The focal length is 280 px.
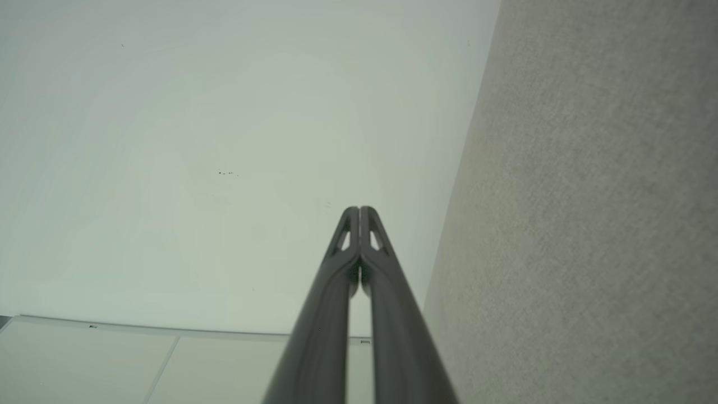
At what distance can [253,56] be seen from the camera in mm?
517

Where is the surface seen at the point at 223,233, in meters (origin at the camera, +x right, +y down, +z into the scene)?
(-0.374, 0.097, 0.762)

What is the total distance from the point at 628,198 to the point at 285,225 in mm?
702

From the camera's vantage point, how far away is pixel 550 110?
19.3 cm

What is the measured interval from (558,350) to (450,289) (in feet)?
0.753

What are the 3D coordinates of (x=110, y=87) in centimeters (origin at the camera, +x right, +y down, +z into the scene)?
(-51.6, -23.3, 55.3)

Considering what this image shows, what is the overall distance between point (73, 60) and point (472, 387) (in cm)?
88.9

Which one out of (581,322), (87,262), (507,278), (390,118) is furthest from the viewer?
(87,262)

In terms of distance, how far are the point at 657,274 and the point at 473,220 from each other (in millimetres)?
206

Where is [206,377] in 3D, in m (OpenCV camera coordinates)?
(-0.442, 0.524, 0.783)

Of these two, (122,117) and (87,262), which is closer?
(122,117)

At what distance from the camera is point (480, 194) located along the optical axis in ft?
1.021

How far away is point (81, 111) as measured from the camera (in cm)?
58.0

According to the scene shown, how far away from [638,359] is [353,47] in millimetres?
539

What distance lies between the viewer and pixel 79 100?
56.6 centimetres

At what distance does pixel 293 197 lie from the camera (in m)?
0.696

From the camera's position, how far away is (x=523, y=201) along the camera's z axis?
0.224 meters

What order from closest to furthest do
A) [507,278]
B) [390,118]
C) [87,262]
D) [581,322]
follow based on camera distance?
[581,322]
[507,278]
[390,118]
[87,262]

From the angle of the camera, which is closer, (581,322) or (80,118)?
(581,322)

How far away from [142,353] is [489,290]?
104.5cm

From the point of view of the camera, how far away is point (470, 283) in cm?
33.0

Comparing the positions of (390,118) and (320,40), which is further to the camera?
(390,118)

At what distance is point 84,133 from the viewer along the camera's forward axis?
1.998 feet
